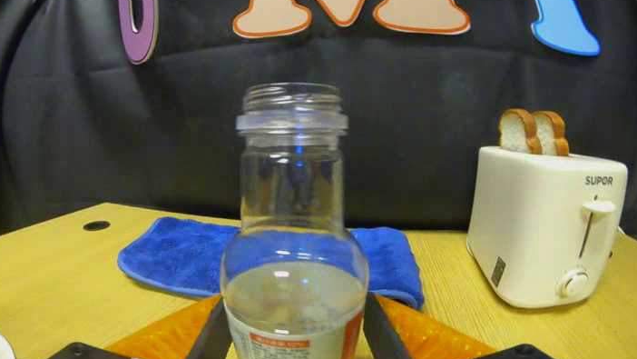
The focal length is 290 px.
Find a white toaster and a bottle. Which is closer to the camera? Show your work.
White toaster: at (550, 198), depth ≈ 17.7 cm
Bottle: at (292, 257), depth ≈ 9.8 cm
Compare the depths: 9.8 < 17.7
Closer to the camera: bottle
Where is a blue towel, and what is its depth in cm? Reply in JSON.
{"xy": [171, 260], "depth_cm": 29.6}
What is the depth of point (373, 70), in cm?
38.6
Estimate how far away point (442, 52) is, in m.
0.36
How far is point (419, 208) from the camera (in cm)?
43.8
